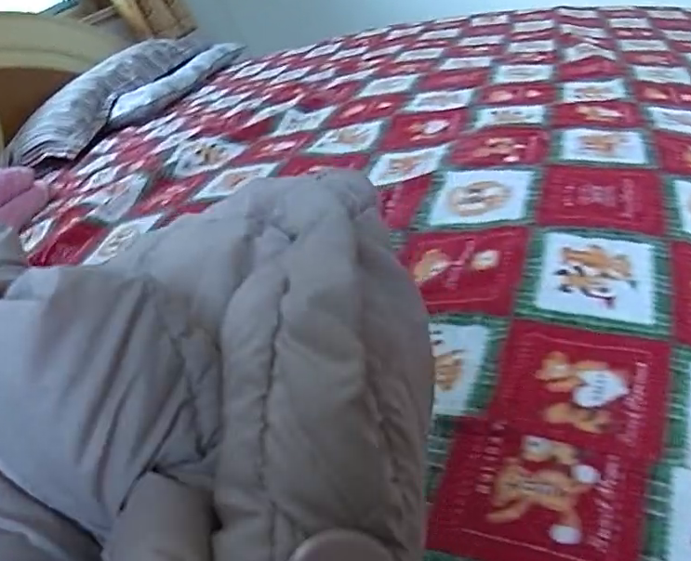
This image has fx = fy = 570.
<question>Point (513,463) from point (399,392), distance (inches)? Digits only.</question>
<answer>6.5</answer>
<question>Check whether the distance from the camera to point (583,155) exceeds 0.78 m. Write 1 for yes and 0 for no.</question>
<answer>0</answer>
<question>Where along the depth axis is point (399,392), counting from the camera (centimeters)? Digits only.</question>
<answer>9.7</answer>
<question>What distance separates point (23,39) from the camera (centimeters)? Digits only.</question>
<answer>131.9</answer>
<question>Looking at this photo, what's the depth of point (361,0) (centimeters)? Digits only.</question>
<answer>204.8</answer>
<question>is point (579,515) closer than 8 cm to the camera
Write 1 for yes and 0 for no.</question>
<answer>0</answer>
